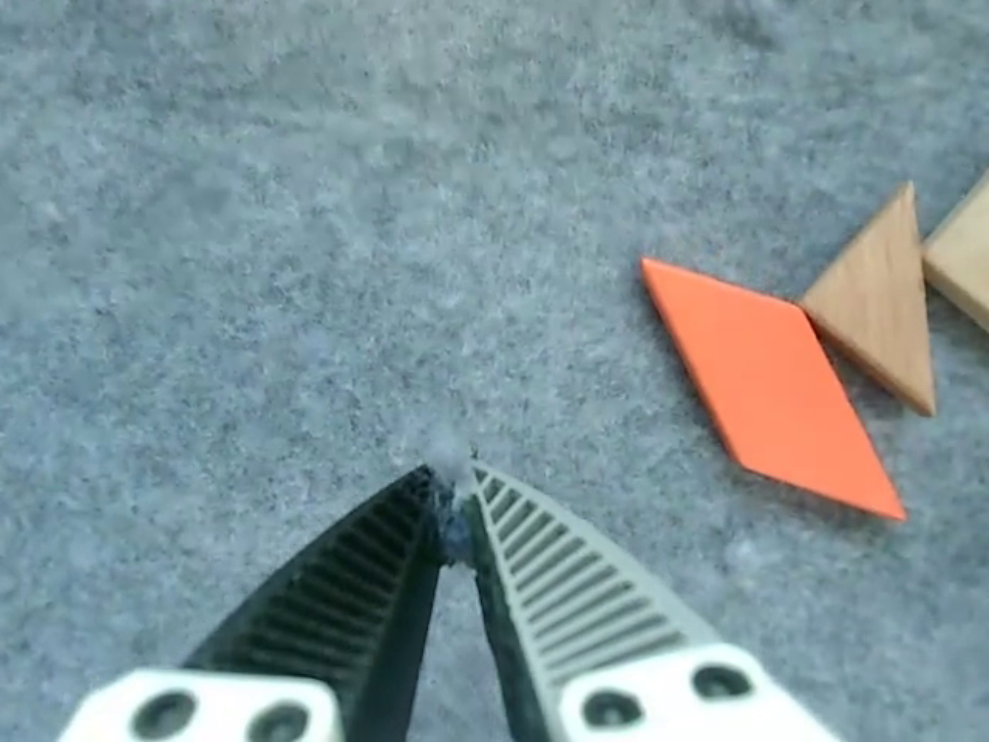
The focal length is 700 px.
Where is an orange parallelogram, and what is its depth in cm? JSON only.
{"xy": [788, 424], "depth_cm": 14.5}
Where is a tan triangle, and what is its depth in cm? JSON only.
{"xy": [867, 302], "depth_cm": 14.3}
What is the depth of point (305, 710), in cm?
7.2
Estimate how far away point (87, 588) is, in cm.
17.8
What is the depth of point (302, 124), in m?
0.172
